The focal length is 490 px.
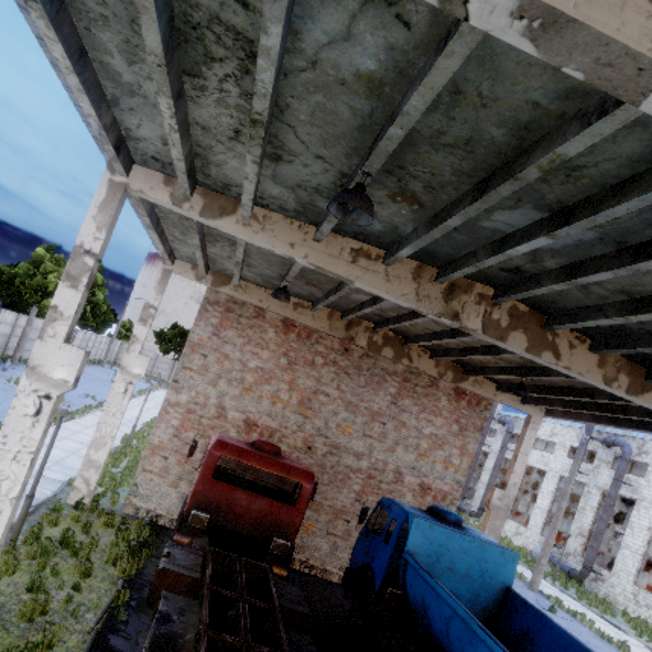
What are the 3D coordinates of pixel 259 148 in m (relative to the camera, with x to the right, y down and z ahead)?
(-0.78, -1.98, 5.69)

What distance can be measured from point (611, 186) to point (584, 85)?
59.0 inches

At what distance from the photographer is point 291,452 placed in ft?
51.6

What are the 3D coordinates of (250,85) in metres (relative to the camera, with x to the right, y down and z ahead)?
(-0.79, -2.38, 5.10)

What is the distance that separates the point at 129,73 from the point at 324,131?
2.21 m

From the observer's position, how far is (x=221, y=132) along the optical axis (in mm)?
6219

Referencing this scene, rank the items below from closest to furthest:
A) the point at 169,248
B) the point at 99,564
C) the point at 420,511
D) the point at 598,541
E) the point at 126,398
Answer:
the point at 99,564, the point at 420,511, the point at 169,248, the point at 126,398, the point at 598,541

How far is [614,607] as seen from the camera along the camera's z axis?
3073cm

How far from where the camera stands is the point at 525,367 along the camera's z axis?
13.3m

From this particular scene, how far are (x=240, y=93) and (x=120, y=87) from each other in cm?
162

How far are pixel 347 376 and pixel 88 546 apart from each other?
361 inches

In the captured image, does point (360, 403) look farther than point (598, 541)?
No

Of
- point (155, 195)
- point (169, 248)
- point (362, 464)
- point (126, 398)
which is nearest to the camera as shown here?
point (155, 195)

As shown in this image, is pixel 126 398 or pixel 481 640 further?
pixel 126 398

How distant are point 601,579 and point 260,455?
31908 mm

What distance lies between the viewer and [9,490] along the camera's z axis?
23.2ft

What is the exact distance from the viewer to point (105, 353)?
59539 millimetres

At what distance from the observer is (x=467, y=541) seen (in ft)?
36.9

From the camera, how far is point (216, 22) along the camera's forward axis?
170 inches

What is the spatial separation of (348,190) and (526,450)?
14.2 m

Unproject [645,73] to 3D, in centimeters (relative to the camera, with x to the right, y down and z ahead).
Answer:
(163, -128, 279)

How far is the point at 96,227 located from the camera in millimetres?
7729

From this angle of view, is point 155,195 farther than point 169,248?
No
